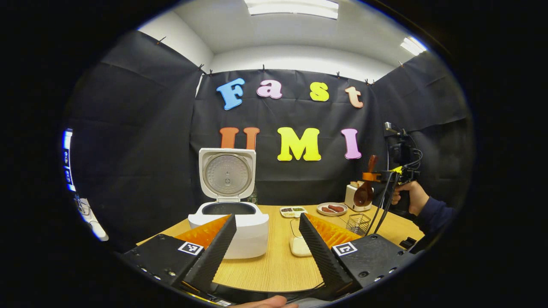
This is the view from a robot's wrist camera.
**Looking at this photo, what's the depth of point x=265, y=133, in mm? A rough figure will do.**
about 1101 millimetres

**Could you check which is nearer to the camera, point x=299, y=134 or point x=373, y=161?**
point x=373, y=161

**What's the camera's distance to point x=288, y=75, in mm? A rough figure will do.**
about 1137 millimetres

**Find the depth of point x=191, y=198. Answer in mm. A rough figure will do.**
about 955 millimetres

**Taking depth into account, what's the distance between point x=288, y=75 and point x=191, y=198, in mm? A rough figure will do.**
about 1571 millimetres

